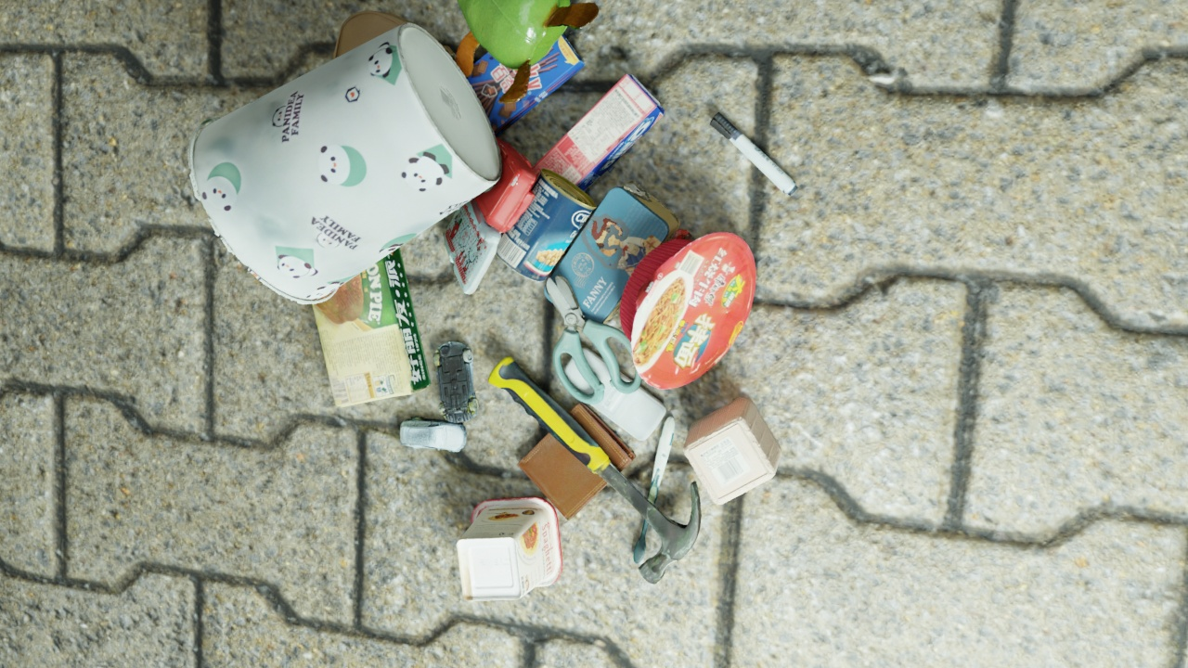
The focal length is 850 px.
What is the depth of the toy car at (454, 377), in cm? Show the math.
Edge pixels: (452, 340), (459, 423)
Real span across the view ≈ 10.7 cm
Span in the image = √((459 - 452)² + (423 - 340)²) = 83 px
Distance from the camera = focal length · real span / span in the image = 850 · 10.7 / 83 = 109.6 cm
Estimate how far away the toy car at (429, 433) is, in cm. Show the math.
Edge pixels: (399, 431), (467, 438)
Real span across the view ≈ 8.9 cm
Span in the image = √((467 - 399)² + (438 - 431)²) = 68 px
Distance from the camera = focal length · real span / span in the image = 850 · 8.9 / 68 = 111.2 cm
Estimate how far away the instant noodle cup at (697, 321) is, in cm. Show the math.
Edge pixels: (676, 238), (676, 388)
Real span across the view ≈ 17.0 cm
Span in the image = 388 - 238 = 150 px
Distance from the camera = focal length · real span / span in the image = 850 · 17.0 / 150 = 96.3 cm
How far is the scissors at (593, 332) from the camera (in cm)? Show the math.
Edge pixels: (553, 276), (591, 404)
Real span across the view ≈ 15.9 cm
Span in the image = √((591 - 553)² + (404 - 276)²) = 134 px
Distance from the camera = focal length · real span / span in the image = 850 · 15.9 / 134 = 100.9 cm
